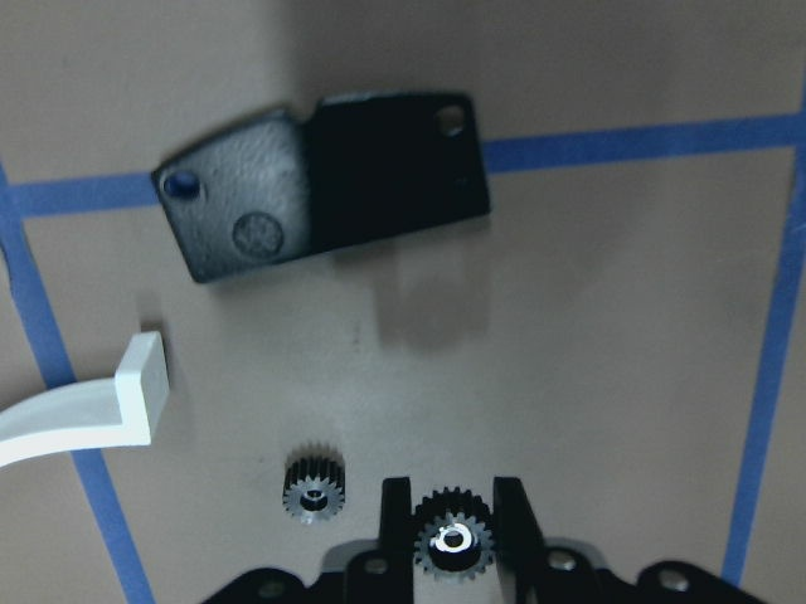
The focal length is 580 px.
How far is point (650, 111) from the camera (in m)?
0.162
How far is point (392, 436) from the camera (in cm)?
20.2
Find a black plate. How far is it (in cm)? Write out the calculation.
Location: (326, 184)
Edge pixels: (166, 213), (478, 138)
Size in pixels = sqrt((478 - 166)^2 + (213 - 138)^2) = 321 px
Physical size: about 8.7 cm
Depth = focal length * physical size / size in pixels = 580 * 8.7 / 321 = 15.7 cm
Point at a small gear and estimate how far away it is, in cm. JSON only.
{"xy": [452, 545], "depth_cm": 15.6}
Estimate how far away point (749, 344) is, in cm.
19.8
